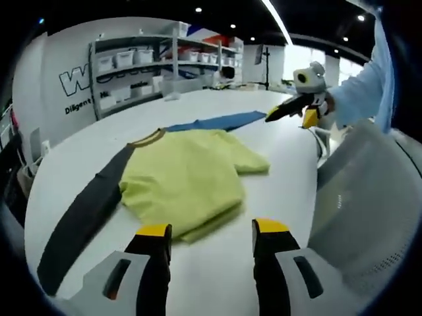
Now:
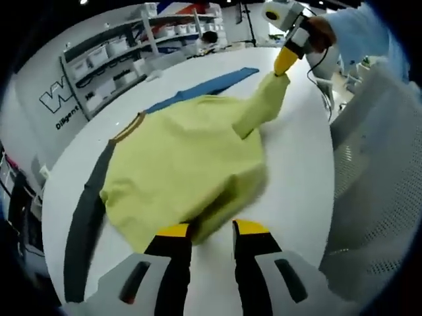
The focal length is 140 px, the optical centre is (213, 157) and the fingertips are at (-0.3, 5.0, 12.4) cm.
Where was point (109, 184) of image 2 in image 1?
[128, 179]
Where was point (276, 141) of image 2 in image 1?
[272, 177]
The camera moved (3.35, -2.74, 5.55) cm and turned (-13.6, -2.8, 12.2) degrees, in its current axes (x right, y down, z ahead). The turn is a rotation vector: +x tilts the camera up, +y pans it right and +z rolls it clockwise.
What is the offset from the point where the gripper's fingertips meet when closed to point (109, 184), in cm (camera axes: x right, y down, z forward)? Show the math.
In image 1: (128, 179)
Lens distortion: too large to triangulate
Depth by eye ≈ 19.0 cm
Right of the camera ≈ -17.9 cm
Down from the camera ≈ 4.6 cm
Offset = (right, down, depth) - fingertips = (-17.9, 4.6, 19.0) - (-0.3, 5.0, 12.4) = (-17.6, -0.4, 6.6) cm
Between the fingers? no
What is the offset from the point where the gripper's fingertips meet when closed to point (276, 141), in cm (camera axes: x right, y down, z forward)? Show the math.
In image 1: (272, 177)
Lens distortion: too large to triangulate
Depth by eye ≈ 18.7 cm
Right of the camera ≈ 9.1 cm
Down from the camera ≈ -2.4 cm
Offset = (right, down, depth) - fingertips = (9.1, -2.4, 18.7) - (-0.3, 5.0, 12.4) = (9.4, -7.4, 6.3) cm
Between the fingers? no
